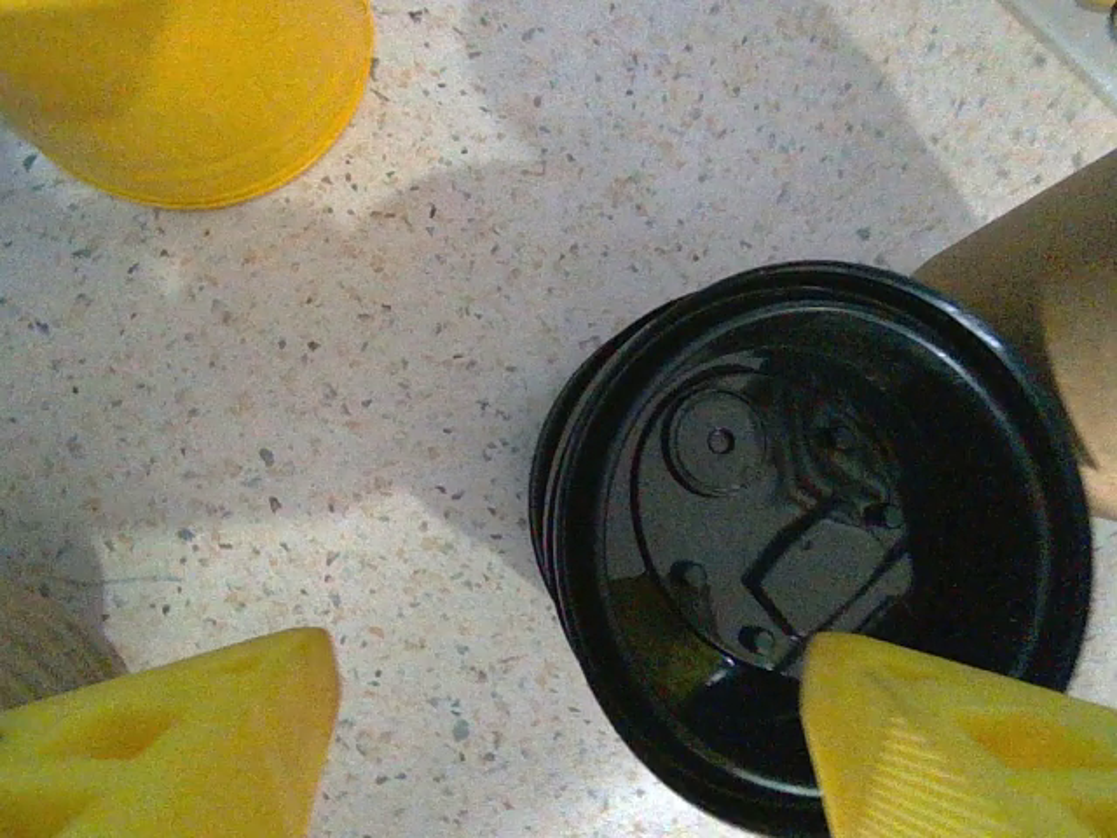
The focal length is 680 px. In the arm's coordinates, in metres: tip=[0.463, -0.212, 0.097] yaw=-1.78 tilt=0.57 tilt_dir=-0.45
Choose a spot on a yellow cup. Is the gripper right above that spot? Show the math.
Yellow cup: pixel (184, 88)
Spot straight below the gripper: (558, 650)
Gap right in the image ≈ -0.066 m
Gap up in the image ≈ 0.096 m
Image right, in the arm's axes = (cos(yaw), sin(yaw)) = (cos(-1.78), sin(-1.78)) = (-0.208, -0.978)
Image up, in the arm's axes = (-sin(yaw), cos(yaw)) = (0.978, -0.208)
Move = gap right * image right + gap up * image up = -0.066 * (-0.208, -0.978) + 0.096 * (0.978, -0.208) = (0.108, 0.045) m
New position = tip + move = (0.463, -0.212) + (0.108, 0.045) = (0.571, -0.167) m
Distance to move = sqrt(0.108^2 + 0.045^2) = 0.117 m
Lined up (within 0.02 m)? 0.117 >= 0.02, so no
